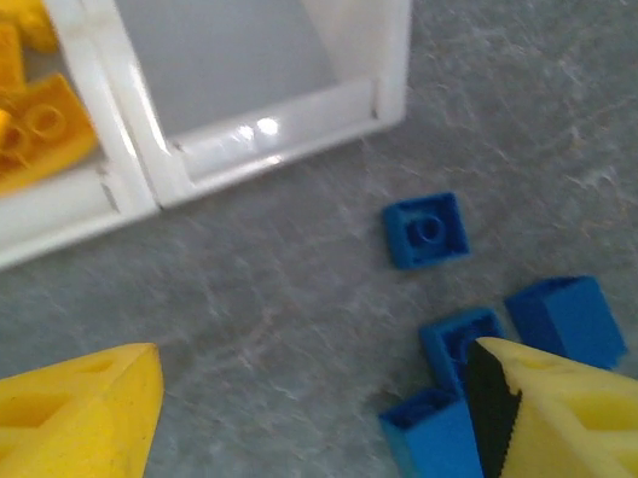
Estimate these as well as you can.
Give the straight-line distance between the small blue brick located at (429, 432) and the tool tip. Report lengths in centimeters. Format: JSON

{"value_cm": 13.3}

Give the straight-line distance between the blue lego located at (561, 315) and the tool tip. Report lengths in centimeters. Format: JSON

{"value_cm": 17.6}

